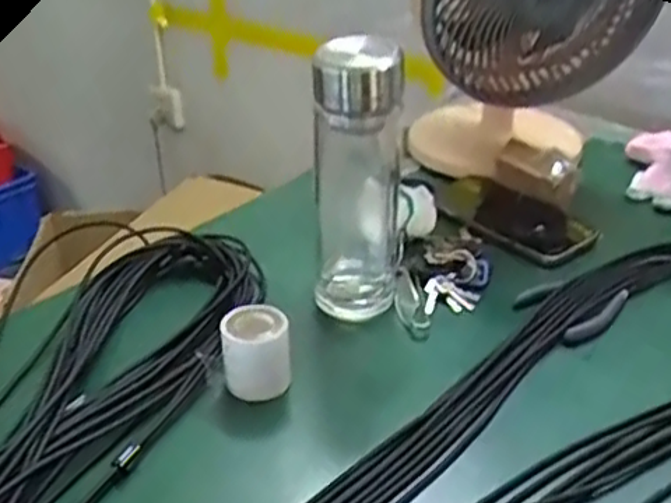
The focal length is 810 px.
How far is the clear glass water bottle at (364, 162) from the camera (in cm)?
63.0
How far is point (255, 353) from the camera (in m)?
0.554
